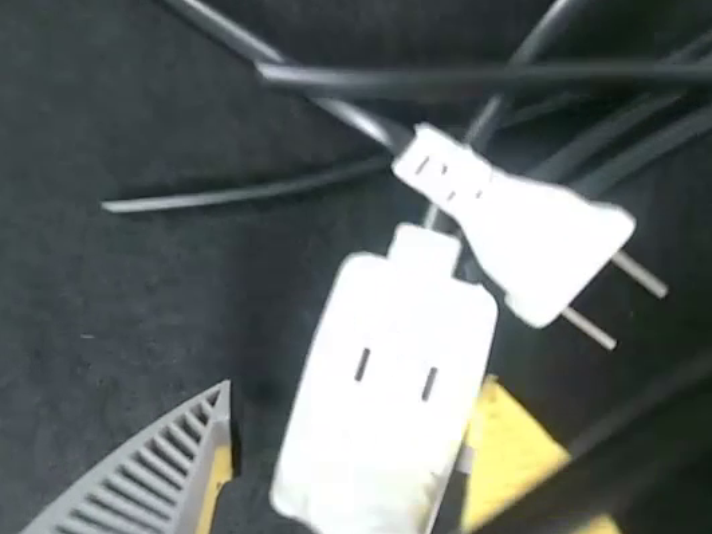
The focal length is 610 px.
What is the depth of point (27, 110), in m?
0.121
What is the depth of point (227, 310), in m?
0.126
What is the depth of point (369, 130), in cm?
11.1
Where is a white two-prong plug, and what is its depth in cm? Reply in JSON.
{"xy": [524, 236], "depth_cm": 10.3}
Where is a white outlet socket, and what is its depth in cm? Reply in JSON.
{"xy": [390, 393], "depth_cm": 10.3}
